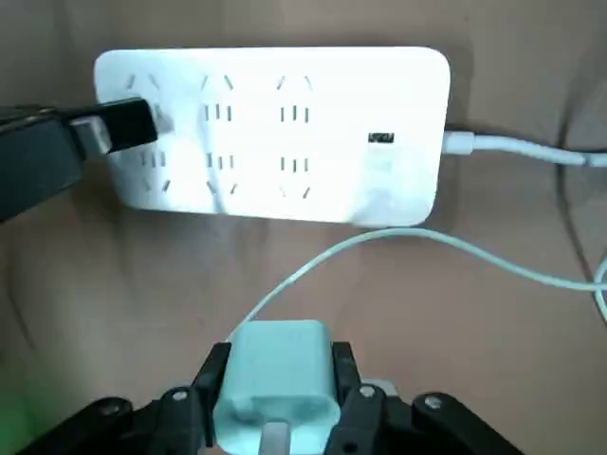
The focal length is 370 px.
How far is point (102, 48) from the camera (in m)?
0.215
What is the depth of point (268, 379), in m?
0.119
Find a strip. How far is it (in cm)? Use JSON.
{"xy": [331, 86], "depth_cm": 17.6}
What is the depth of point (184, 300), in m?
0.268
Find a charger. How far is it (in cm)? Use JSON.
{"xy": [275, 373], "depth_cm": 12.2}
